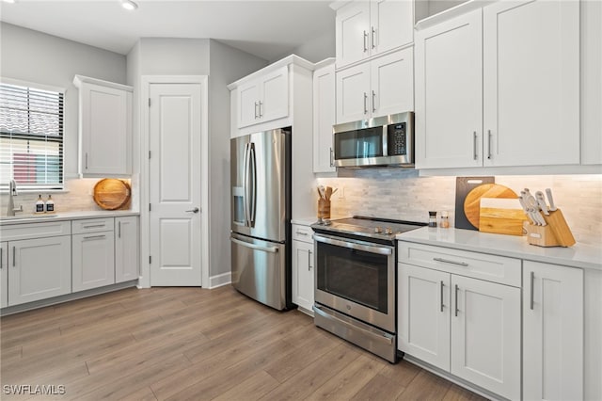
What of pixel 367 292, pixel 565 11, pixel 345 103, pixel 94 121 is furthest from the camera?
pixel 94 121

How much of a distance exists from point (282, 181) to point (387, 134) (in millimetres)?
1113

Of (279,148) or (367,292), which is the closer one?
(367,292)

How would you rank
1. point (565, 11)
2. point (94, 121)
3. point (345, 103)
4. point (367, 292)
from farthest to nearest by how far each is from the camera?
point (94, 121), point (345, 103), point (367, 292), point (565, 11)

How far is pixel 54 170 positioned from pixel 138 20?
208cm

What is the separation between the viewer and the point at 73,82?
3.71m

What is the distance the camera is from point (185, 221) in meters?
3.70

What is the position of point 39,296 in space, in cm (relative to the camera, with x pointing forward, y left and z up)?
(306, 270, -100)

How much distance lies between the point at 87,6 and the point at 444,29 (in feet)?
11.1

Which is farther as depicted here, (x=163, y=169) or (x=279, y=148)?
(x=163, y=169)

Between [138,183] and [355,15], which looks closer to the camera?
[355,15]

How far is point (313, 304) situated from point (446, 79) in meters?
2.16

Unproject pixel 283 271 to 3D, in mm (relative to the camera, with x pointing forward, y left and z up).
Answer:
(2992, 176, -720)

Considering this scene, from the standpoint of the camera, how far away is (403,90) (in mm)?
2330

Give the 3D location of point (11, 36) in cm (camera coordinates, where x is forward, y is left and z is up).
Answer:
(333, 326, 185)

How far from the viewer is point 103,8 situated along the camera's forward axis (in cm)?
302

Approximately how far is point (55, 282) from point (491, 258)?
4.02 metres

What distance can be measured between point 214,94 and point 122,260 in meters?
2.34

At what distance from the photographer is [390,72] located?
2.40 metres

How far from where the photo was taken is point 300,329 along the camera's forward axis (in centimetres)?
264

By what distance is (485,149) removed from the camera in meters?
1.93

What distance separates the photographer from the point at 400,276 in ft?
6.89

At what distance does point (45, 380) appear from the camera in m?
1.94
